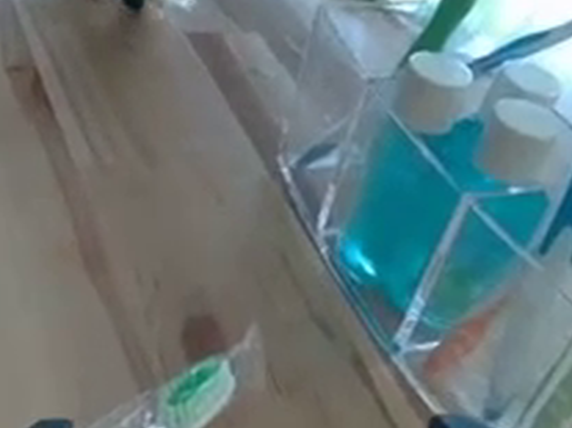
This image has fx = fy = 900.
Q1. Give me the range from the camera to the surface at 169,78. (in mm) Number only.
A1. 451

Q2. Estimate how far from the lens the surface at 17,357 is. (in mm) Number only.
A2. 290

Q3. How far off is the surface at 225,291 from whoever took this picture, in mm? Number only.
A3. 341

